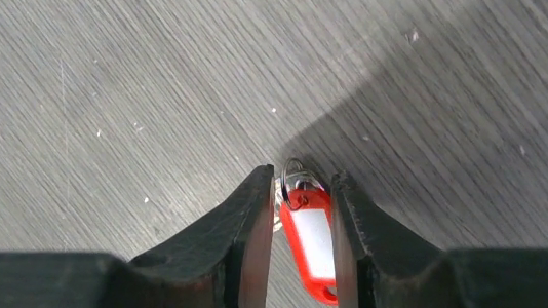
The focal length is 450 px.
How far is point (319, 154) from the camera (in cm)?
15.1
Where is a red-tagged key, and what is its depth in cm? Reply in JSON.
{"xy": [304, 206], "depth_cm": 15.2}
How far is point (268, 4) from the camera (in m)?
0.141
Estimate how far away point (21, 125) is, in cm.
20.5
